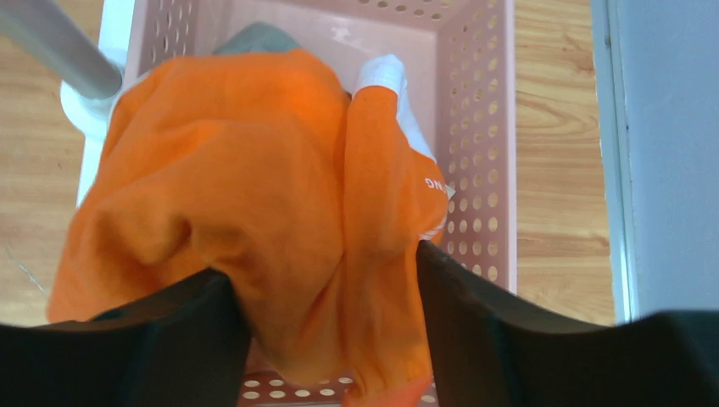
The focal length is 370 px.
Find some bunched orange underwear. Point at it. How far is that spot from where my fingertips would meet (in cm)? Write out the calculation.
Where the fingertips would meet: at (341, 249), depth ≈ 14.9 cm
Bunched orange underwear: at (237, 186), depth ≈ 11.1 cm
Forward = object depth - fingertip depth = 11.1 - 14.9 = -3.8 cm
Right of the fingertips ≈ -3.0 cm
Down from the fingertips ≈ -2.4 cm
Total distance = √(forward² + right² + down²) = √((-3.8)² + (-3.0)² + (-2.4)²) = 5.4 cm
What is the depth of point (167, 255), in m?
0.113
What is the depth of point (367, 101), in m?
0.144
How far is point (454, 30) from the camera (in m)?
0.280
